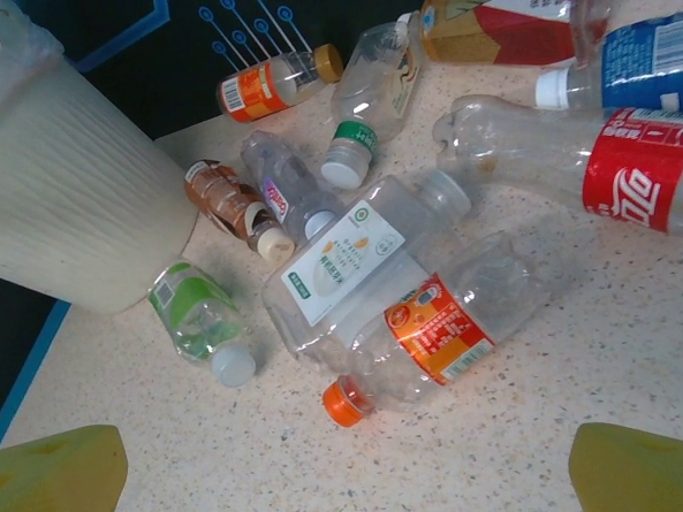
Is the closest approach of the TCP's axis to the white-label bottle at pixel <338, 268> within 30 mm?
no
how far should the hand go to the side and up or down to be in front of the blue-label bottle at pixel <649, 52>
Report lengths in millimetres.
Move the gripper 173 mm to the right and 77 mm up.
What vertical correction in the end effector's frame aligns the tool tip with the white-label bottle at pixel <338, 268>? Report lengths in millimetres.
The up/down offset of the white-label bottle at pixel <338, 268> from the tool axis, in gripper coordinates, is 62 mm down.
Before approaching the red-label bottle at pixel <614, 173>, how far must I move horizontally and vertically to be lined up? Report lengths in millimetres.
The move is 145 mm to the right and 18 mm up.
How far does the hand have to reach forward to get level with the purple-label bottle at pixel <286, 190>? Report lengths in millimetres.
318 mm in the pointing direction.
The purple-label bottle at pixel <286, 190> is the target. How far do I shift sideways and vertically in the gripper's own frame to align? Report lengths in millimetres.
To line the gripper up with the purple-label bottle at pixel <286, 190> in its own frame, it should move 49 mm to the left and 31 mm down.
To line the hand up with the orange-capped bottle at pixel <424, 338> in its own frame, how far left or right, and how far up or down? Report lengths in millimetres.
To line the gripper up with the orange-capped bottle at pixel <424, 338> in its own frame, it should move 47 mm to the right and 72 mm down.
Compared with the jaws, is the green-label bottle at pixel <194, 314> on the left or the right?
Confirmed: left.
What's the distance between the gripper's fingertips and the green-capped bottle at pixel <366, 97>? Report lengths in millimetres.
About 365 mm.
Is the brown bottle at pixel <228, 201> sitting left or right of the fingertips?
That's left.
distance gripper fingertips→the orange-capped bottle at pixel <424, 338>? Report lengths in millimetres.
The fingertips are 172 mm from the orange-capped bottle at pixel <424, 338>.
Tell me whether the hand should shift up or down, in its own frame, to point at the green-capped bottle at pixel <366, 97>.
To aim directly at the green-capped bottle at pixel <366, 97>, the end effector must shift, in its own frame, up.
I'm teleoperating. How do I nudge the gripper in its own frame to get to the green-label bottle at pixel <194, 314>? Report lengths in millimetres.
In the gripper's frame, the offset from the fingertips to the green-label bottle at pixel <194, 314> is 124 mm to the left, 120 mm down and 257 mm forward.
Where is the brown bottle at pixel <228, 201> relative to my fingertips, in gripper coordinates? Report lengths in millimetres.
The hand-frame displacement from the fingertips to the brown bottle at pixel <228, 201> is 112 mm to the left, 54 mm down and 363 mm forward.
